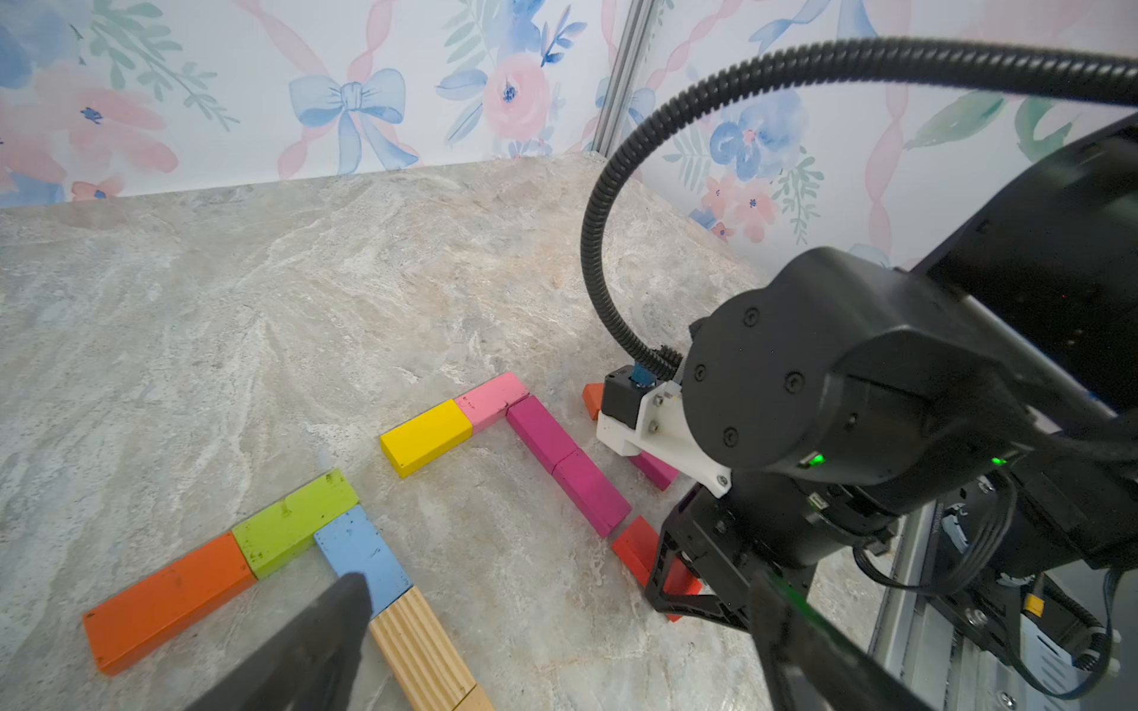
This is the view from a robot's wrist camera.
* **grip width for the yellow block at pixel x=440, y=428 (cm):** 3.2
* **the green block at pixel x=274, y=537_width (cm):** 3.0
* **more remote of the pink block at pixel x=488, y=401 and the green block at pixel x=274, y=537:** pink block
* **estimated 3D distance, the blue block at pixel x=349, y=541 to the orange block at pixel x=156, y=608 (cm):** 8.5
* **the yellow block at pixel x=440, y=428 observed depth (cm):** 29.2
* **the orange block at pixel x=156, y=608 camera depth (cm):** 19.2
